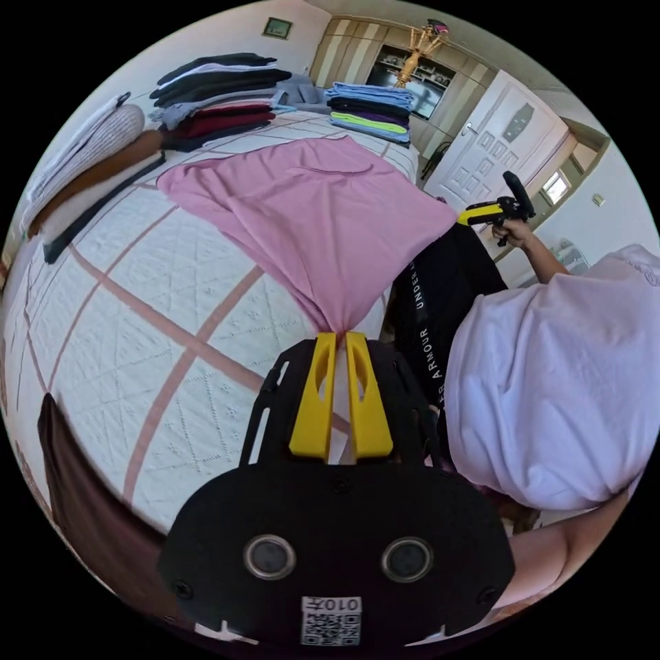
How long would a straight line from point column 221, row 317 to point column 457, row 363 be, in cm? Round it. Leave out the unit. 30
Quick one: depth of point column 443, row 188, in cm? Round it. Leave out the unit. 173
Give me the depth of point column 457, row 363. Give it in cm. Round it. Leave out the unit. 24
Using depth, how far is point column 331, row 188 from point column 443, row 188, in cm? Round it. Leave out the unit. 254
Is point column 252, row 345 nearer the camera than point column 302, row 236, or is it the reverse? point column 252, row 345
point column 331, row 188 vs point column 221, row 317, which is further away point column 331, row 188
